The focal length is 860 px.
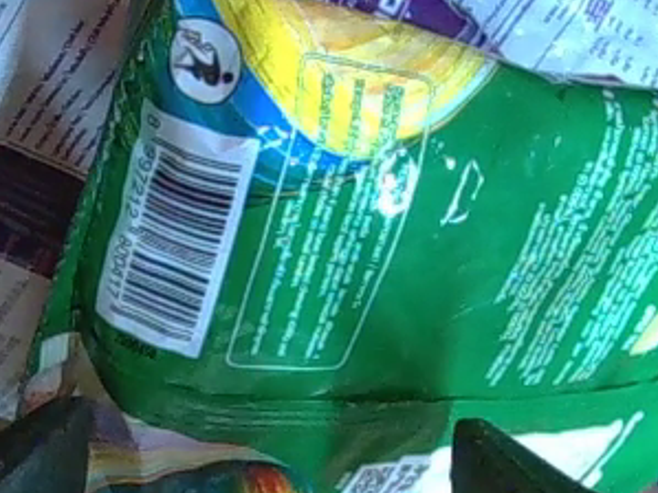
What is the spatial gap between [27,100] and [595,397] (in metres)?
0.116

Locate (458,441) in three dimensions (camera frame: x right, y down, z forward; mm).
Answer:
(21, 32, 141)

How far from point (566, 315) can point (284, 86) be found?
0.068 meters

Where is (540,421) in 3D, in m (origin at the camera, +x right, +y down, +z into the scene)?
(0.040, 0.034, 0.166)

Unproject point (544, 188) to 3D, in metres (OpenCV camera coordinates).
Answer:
(0.032, -0.009, 0.133)

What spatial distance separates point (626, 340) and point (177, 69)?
0.098 meters

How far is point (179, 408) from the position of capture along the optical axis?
0.134 meters

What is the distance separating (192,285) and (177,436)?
3.0cm

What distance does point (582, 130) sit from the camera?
0.131 m

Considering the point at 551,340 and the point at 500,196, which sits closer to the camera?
the point at 500,196

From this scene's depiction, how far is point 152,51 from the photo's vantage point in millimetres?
110

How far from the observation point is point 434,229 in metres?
0.129

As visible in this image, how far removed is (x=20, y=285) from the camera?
5.63 inches

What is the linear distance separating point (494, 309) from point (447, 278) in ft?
0.041

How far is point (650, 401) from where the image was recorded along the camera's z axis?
0.175m

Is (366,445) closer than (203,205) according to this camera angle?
No

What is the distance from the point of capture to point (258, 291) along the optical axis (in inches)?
4.94

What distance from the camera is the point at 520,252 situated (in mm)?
138

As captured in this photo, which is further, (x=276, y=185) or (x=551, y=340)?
(x=551, y=340)

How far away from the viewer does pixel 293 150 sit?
11.6 centimetres

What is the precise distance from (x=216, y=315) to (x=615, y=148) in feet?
0.214
